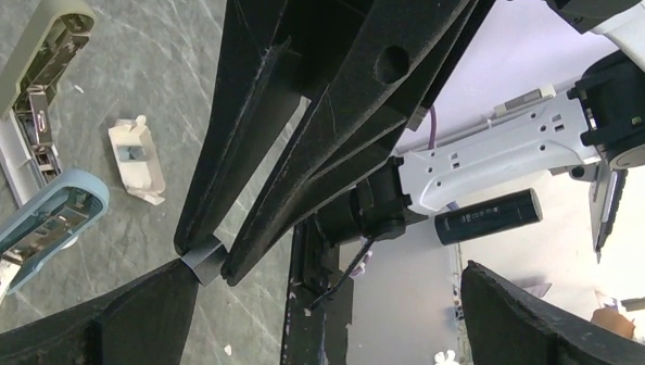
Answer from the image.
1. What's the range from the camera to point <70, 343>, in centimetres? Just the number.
8.3
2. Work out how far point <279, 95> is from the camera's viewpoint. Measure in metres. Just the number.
0.142
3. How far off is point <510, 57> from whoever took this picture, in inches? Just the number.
29.5
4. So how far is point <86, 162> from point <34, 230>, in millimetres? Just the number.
133
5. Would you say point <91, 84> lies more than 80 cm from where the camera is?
Nope.
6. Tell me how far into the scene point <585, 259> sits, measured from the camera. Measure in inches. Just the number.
80.3
